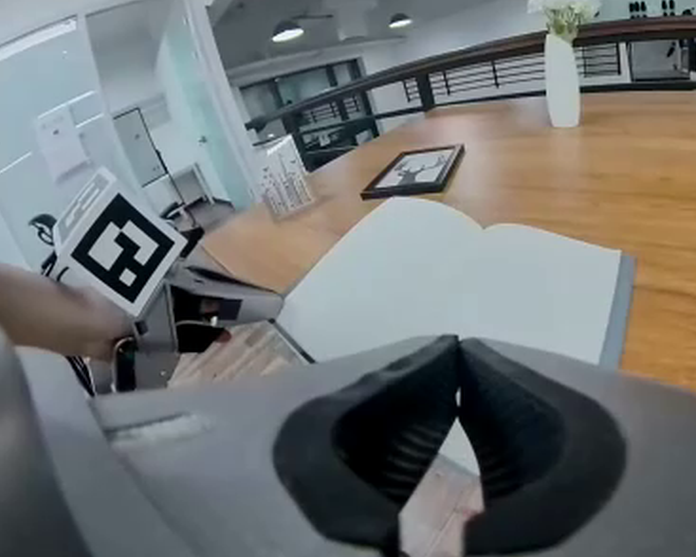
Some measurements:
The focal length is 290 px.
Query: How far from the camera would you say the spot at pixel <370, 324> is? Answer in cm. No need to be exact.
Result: 26 centimetres.
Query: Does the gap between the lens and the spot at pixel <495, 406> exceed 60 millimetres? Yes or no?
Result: Yes.
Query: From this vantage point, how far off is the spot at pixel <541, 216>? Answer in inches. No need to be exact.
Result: 11 inches.
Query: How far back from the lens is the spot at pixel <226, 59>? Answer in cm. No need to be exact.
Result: 388 centimetres.
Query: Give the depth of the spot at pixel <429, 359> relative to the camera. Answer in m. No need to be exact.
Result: 0.09 metres.
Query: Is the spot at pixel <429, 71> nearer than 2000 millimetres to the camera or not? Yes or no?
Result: Yes.
